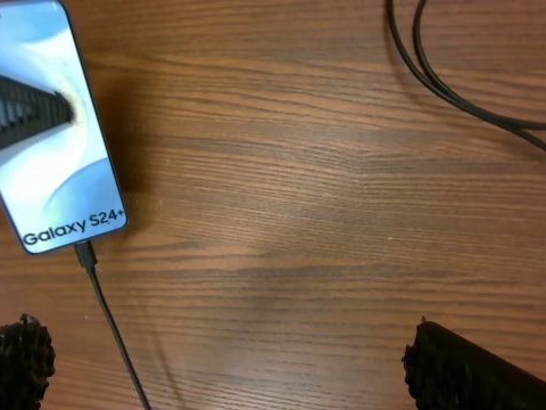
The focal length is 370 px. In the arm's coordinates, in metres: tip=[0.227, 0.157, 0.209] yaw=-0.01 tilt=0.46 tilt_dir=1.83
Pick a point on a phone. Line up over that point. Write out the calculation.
Phone: at (50, 172)
Where the gripper would land: (271, 248)
Error right in the image ≈ -0.143 m
Error up in the image ≈ 0.058 m
Image right, in the arm's axes = (cos(yaw), sin(yaw)) = (cos(-0.01), sin(-0.01)) = (1.000, -0.010)
Image up, in the arm's axes = (-sin(yaw), cos(yaw)) = (0.010, 1.000)
Move = error right * image right + error up * image up = -0.143 * (1.000, -0.010) + 0.058 * (0.010, 1.000) = (-0.142, 0.059) m
Target = tip + move = (0.227, 0.157) + (-0.142, 0.059) = (0.085, 0.216) m
Length of the move = sqrt((-0.142)^2 + 0.059^2) = 0.154 m
Lined up to begin with (within 0.02 m)? 0.154 >= 0.02, so no
